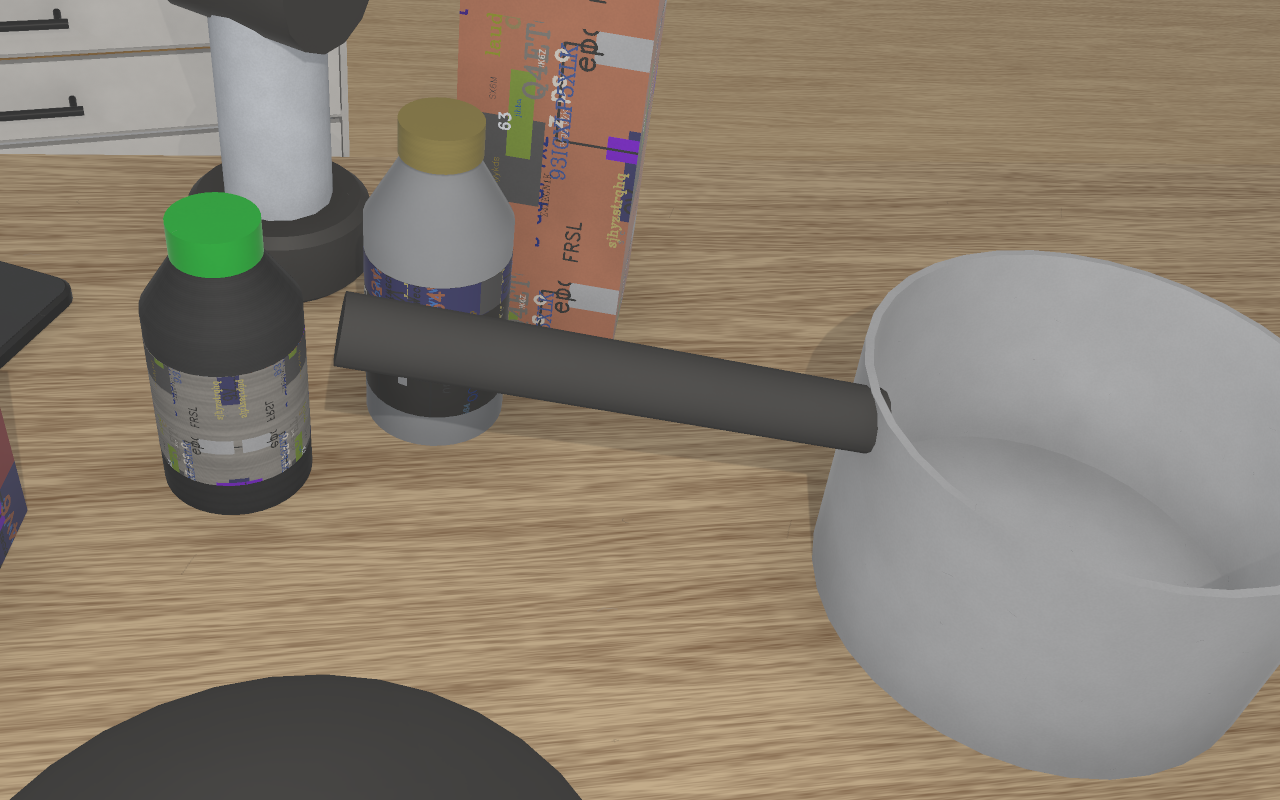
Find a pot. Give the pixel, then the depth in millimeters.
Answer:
(1031,431), 540 millimeters

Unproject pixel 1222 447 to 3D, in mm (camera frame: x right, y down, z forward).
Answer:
(222, 18, 492)

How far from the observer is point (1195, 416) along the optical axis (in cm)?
49.8

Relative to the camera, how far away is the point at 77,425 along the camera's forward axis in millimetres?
490

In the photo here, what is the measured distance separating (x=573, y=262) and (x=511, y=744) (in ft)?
0.70

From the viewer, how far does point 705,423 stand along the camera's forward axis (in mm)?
399

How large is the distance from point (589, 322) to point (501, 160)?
82 mm

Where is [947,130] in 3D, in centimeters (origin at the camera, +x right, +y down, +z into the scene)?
(53.8, -47.1, 225.9)

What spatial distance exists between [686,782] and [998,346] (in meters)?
0.22

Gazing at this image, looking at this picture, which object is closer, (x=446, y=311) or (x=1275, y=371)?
(x=446, y=311)

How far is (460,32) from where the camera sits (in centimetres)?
47.0

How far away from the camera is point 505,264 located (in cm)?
47.0

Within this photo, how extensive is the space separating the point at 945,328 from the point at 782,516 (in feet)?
0.32

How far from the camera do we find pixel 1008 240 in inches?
26.53

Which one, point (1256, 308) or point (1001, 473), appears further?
point (1256, 308)

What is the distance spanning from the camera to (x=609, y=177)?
0.50 metres

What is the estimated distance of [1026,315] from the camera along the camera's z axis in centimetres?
50.4

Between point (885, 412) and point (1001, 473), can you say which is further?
point (1001, 473)
